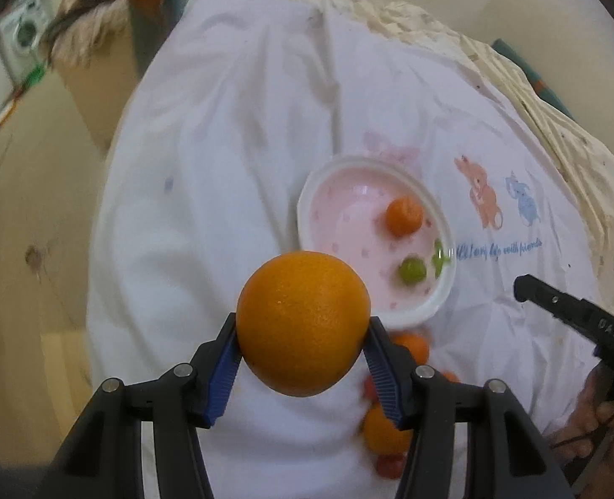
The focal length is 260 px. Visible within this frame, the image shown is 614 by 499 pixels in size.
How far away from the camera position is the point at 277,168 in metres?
0.262

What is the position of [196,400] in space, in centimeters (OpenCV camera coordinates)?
(-3.3, 4.5, 6.3)

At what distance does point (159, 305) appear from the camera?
17.5 centimetres

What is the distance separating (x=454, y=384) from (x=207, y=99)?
33.5 centimetres

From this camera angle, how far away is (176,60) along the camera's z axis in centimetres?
24.1

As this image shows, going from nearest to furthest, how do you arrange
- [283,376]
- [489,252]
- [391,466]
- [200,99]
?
1. [283,376]
2. [391,466]
3. [200,99]
4. [489,252]

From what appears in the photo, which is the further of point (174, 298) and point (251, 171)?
point (251, 171)

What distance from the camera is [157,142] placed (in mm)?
224

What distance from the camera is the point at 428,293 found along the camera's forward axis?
0.858 feet

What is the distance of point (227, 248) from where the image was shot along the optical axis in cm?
21.0

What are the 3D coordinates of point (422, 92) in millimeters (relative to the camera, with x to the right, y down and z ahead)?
(236, -320, 420)

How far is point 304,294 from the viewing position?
0.090 m

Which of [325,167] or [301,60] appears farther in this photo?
[301,60]

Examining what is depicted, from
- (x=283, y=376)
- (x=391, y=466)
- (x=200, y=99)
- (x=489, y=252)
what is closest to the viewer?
(x=283, y=376)

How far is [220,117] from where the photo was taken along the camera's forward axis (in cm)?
26.1

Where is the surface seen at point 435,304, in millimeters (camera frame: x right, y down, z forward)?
(136, 57, 247)

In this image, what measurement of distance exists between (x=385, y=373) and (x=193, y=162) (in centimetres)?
22.8

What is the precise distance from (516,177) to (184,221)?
2.040 ft

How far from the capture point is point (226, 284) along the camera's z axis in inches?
7.72

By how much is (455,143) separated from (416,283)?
29.7 cm

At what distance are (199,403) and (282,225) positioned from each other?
0.193m

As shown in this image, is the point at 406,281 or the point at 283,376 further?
the point at 406,281

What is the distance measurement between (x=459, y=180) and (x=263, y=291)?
381 mm
